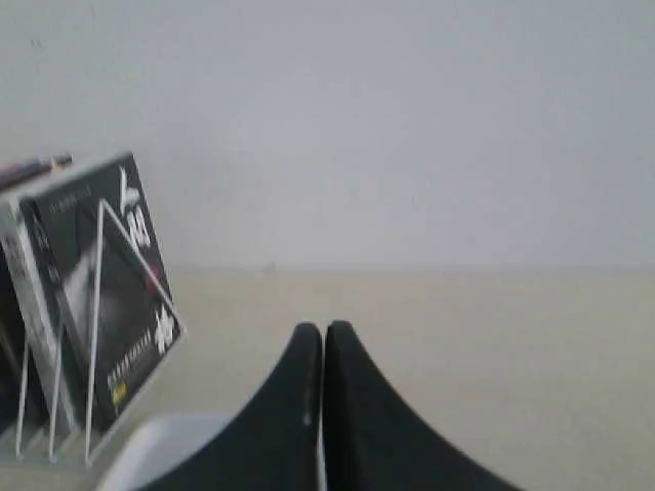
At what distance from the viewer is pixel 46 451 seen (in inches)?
17.14

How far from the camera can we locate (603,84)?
561 millimetres

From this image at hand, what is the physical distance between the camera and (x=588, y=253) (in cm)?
64.2

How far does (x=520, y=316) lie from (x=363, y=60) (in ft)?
1.161

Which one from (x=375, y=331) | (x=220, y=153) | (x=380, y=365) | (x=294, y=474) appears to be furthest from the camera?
(x=220, y=153)

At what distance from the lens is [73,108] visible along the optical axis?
0.679 metres

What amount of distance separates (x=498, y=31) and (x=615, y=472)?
44.0 cm

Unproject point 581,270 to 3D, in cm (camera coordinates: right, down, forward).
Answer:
(32.4, 3.1, 65.3)

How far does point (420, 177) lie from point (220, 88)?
0.277 m

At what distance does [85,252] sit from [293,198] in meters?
0.313

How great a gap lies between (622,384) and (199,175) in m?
0.544

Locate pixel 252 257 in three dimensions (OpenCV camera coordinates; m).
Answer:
(-0.108, 0.018, 0.727)

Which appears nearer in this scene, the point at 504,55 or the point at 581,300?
the point at 504,55

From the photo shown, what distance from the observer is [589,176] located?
23.79 inches

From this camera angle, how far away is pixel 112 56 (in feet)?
2.103

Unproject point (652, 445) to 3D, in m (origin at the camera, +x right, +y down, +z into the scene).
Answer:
(0.255, 0.157, 0.407)

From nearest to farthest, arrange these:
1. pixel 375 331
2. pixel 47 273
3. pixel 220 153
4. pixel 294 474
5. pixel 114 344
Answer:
pixel 294 474, pixel 47 273, pixel 114 344, pixel 375 331, pixel 220 153

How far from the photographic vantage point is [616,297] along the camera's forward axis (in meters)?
0.631

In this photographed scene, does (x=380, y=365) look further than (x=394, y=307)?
No

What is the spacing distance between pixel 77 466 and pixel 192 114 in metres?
0.421

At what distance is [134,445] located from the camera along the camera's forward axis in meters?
0.436

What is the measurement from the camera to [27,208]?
37.4 centimetres

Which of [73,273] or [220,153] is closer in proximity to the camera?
[73,273]
